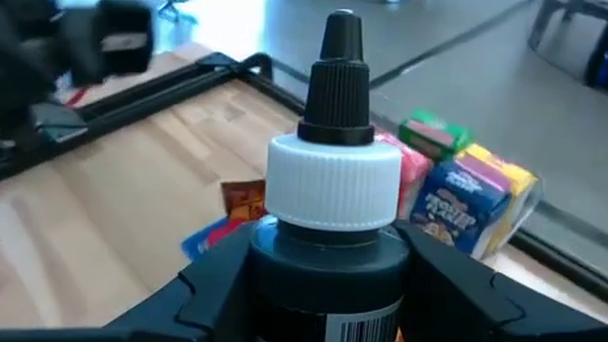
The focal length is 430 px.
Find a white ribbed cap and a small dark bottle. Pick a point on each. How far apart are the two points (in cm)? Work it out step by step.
White ribbed cap: pixel (334, 183), depth ≈ 8.1 cm
Small dark bottle: pixel (327, 250), depth ≈ 8.5 cm
Gap in the image plane ≈ 1.3 cm
Depth gap = 8.5 - 8.1 = 0.4 cm
Straight-line distance = √(gap in the image plane² + depth gap²) = √(1.3² + 0.4²) = 1.4 cm
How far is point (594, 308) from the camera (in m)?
0.45
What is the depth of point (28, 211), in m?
0.55
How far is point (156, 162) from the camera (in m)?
0.63
